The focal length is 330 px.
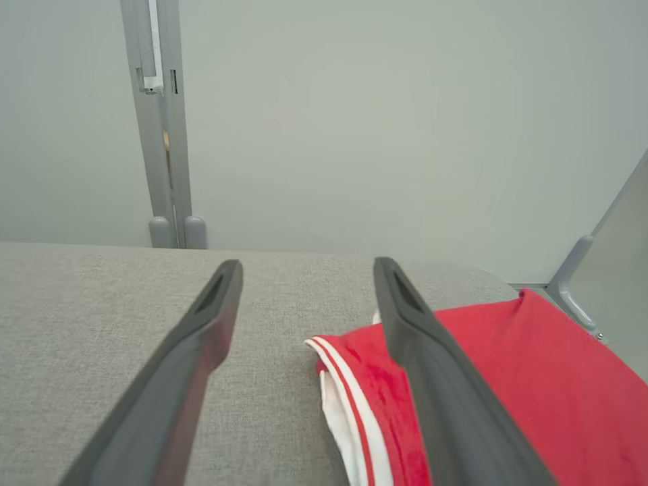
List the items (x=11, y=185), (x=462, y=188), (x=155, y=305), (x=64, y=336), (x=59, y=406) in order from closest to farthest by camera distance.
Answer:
(x=59, y=406), (x=64, y=336), (x=155, y=305), (x=11, y=185), (x=462, y=188)

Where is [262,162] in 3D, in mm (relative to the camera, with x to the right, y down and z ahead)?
(-117, -153, 624)

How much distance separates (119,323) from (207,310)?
0.740ft

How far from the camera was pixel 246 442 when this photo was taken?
0.20m

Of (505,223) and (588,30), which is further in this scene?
(505,223)

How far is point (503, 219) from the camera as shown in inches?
31.91

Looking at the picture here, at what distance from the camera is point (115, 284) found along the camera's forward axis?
11.65 inches

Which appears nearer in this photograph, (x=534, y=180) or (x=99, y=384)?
(x=99, y=384)

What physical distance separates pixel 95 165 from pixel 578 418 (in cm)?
71.1

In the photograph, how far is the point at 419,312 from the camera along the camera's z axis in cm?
8.4

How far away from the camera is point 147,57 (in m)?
0.49

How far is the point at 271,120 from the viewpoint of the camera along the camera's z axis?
1.923 feet

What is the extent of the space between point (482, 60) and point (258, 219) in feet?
1.66

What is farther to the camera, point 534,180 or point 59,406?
point 534,180

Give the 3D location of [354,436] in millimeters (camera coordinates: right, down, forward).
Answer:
(16, 101, 175)

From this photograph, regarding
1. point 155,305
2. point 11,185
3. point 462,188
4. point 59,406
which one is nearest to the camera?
point 59,406

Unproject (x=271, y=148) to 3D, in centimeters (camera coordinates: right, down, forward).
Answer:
(-9.7, -17.6, 61.2)

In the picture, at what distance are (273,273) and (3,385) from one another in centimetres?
23.4

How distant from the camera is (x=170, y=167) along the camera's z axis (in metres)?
0.59

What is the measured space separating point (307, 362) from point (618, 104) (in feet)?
2.75

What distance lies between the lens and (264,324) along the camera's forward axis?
28.8 centimetres

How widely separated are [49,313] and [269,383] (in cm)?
19.1

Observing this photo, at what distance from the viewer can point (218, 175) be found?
0.62 meters
